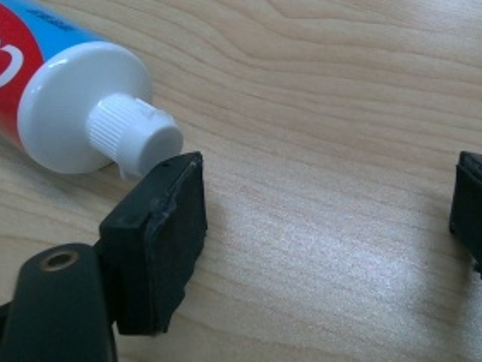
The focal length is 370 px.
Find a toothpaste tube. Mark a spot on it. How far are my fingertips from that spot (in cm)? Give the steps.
Where the fingertips would meet: pixel (325, 177), depth ≈ 11.2 cm
Toothpaste tube: pixel (50, 83), depth ≈ 8.7 cm
Forward = object depth - fingertip depth = 8.7 - 11.2 = -2.5 cm
Right of the fingertips ≈ -6.6 cm
Down from the fingertips ≈ -2.4 cm
Distance = √(forward² + right² + down²) = √((-2.5)² + (-6.6)² + (-2.4)²) = 7.5 cm
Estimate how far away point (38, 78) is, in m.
0.09
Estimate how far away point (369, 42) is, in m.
0.14
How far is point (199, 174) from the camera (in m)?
0.09
